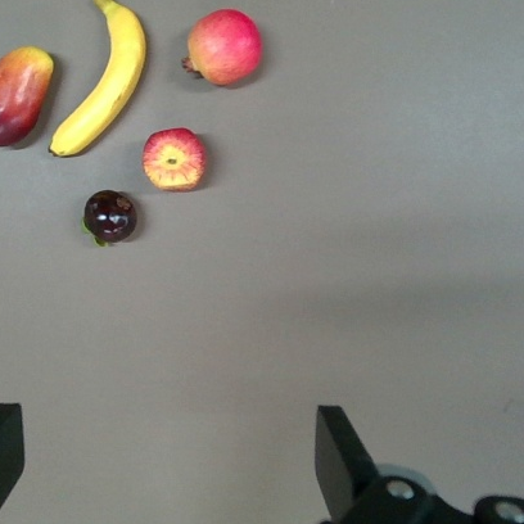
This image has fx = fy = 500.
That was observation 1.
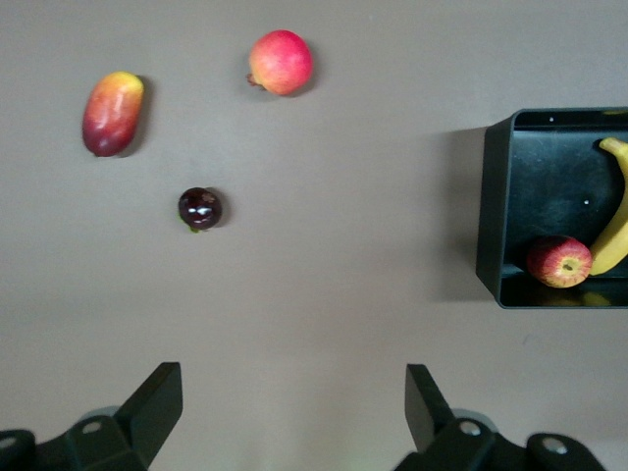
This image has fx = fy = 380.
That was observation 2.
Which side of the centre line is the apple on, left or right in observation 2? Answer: Right
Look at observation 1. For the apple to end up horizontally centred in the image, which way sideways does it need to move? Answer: Right
